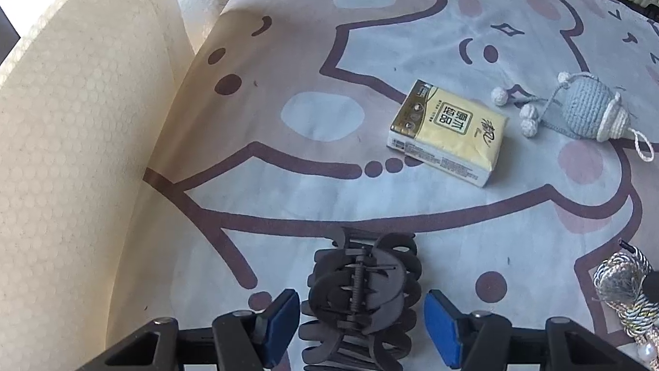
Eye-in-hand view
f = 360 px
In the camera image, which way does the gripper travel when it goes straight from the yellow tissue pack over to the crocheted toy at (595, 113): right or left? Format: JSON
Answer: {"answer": "right"}
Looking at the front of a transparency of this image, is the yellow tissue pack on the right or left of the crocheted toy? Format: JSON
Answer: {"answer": "left"}
